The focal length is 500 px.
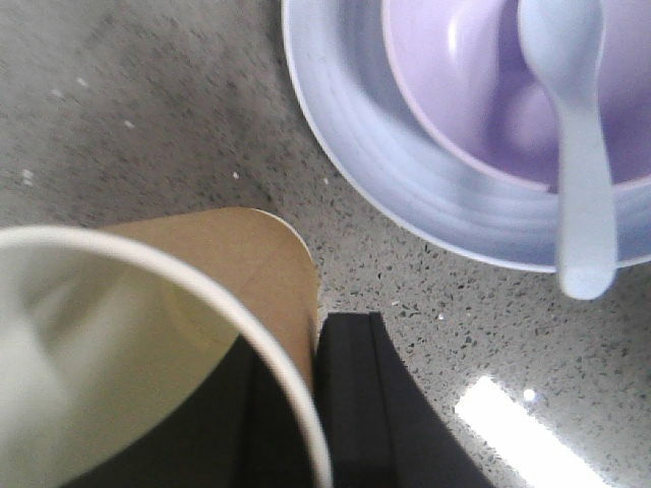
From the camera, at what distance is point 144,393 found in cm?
14.5

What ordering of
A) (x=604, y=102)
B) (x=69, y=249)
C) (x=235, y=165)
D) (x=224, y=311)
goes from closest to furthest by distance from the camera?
(x=224, y=311)
(x=69, y=249)
(x=604, y=102)
(x=235, y=165)

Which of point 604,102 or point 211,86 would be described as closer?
point 604,102

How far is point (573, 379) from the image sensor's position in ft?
0.746

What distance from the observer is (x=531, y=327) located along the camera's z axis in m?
0.231

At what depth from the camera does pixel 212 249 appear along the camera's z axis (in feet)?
0.322

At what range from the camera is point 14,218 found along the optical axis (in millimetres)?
264

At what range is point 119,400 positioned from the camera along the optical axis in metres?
0.138

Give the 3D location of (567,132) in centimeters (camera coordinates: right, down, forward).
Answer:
(8.8, -3.2, 17.5)

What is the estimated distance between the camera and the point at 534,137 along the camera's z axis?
0.703 feet

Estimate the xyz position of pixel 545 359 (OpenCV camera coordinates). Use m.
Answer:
(0.106, 0.061, 0.229)

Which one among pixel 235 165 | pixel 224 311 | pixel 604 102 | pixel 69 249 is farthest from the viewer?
pixel 235 165

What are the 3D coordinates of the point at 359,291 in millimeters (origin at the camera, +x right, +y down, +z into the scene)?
(22, 32, 240)

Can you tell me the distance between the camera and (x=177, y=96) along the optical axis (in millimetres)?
257

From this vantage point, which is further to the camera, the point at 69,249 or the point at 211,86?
the point at 211,86

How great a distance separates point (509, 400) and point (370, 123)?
0.458ft

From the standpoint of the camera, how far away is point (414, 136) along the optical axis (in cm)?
22.4

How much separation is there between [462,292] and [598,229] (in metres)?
0.082

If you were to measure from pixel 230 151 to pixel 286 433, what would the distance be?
0.195 metres

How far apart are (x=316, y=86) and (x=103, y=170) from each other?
12.0 centimetres

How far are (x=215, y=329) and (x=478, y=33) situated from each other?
0.173 meters

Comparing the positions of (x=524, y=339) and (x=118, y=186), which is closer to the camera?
(x=524, y=339)

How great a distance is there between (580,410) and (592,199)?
0.372 ft
